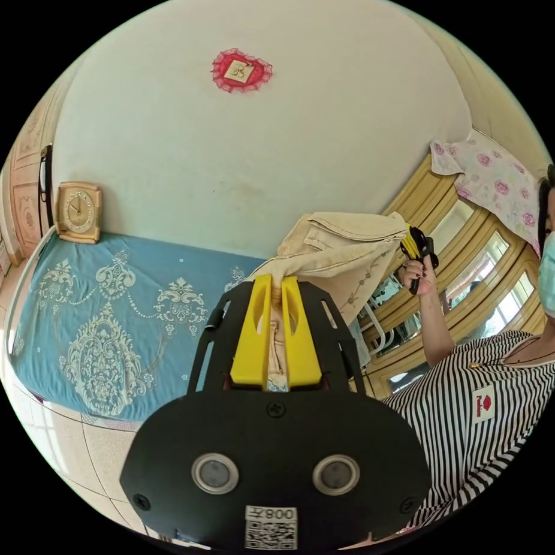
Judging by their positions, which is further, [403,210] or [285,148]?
[403,210]

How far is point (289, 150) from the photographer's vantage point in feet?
2.927

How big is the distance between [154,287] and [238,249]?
0.775 m

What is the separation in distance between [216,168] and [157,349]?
1114 millimetres

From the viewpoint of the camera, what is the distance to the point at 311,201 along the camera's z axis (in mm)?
1249

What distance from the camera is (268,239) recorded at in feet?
4.775

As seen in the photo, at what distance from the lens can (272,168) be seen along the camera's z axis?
977mm

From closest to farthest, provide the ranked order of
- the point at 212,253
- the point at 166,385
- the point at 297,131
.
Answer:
the point at 166,385 < the point at 297,131 < the point at 212,253

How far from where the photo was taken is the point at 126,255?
2.959ft

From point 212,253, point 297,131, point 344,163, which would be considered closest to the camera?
point 297,131

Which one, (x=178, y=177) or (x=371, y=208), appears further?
(x=371, y=208)

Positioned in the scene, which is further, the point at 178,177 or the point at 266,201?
the point at 266,201

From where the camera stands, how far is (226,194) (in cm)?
103.8

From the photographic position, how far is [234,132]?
0.733 m

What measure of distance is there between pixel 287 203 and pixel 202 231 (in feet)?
2.288

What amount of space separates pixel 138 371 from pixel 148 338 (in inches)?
7.86

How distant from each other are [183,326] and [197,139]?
1100 millimetres

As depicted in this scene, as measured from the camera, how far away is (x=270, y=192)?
1.114m

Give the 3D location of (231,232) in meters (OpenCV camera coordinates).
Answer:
(-0.373, -0.365, 1.294)

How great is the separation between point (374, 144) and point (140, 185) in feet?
5.421

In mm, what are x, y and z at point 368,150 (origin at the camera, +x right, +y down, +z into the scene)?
(677, -950, 932)

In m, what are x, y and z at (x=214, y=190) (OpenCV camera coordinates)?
(-0.421, -0.581, 0.994)

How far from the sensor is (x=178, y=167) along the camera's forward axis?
0.790 meters
